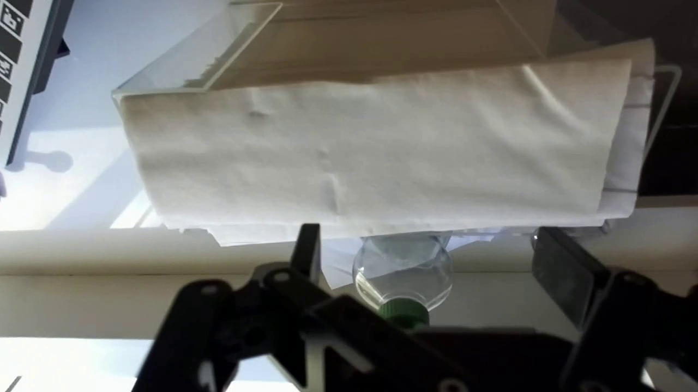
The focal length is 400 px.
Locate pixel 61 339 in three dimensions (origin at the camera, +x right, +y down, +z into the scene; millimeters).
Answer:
(-370, 182, 511)

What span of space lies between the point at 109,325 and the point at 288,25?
0.446 metres

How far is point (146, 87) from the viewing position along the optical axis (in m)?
0.206

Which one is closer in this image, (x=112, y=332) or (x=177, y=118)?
(x=177, y=118)

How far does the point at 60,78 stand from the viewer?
0.381 m

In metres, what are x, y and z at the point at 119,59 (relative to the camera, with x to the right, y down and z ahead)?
(-0.212, -0.126, 0.365)

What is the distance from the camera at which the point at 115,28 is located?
34.9 centimetres

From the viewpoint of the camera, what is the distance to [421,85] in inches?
6.87

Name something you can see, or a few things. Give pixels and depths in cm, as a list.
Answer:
- soap bottle [403,271]: 24.5 cm
- green cap [404,312]: 21.9 cm

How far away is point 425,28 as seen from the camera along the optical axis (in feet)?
0.926

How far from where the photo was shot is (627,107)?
0.557 feet

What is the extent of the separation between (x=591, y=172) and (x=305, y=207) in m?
0.140

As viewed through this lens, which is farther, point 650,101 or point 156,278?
point 156,278

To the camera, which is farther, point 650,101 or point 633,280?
point 650,101

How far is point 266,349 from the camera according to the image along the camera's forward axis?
0.383ft

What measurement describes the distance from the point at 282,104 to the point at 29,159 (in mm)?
424

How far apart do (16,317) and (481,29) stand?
67.0cm

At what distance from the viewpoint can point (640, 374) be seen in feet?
0.239
